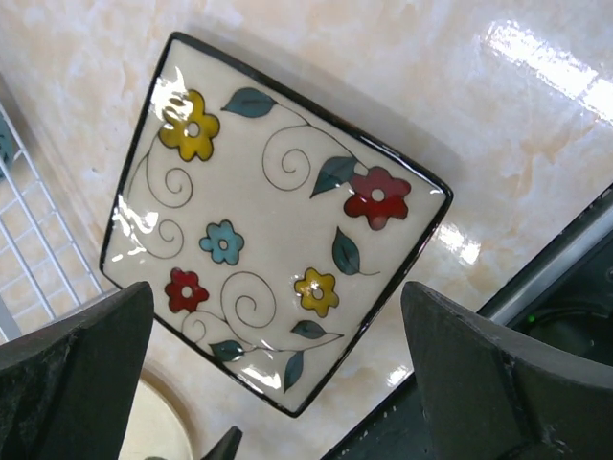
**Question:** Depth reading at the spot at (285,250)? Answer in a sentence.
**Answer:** The distance between the camera and the spot at (285,250) comes out to 293 mm.

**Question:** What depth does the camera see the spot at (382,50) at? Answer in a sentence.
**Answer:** Seen from the camera, the spot at (382,50) lies at a depth of 247 mm.

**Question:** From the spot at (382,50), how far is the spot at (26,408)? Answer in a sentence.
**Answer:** The distance separating the spot at (382,50) and the spot at (26,408) is roughly 243 mm.

